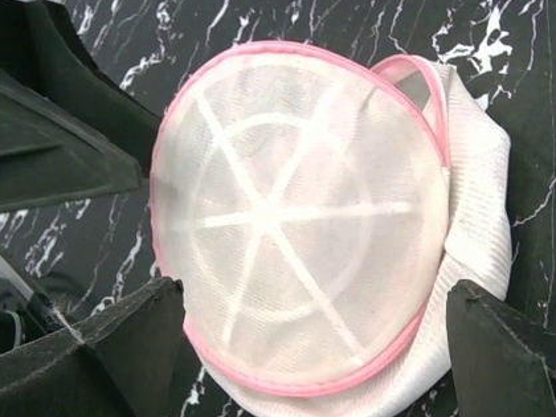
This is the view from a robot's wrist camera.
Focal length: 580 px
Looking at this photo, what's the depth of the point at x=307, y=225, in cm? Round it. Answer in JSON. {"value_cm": 25}
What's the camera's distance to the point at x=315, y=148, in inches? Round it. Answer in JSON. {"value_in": 10}
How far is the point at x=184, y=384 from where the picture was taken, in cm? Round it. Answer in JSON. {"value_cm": 37}
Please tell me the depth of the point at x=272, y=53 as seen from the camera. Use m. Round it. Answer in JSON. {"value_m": 0.26}
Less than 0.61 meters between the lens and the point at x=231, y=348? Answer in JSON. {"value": true}
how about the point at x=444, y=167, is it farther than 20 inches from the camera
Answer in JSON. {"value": false}
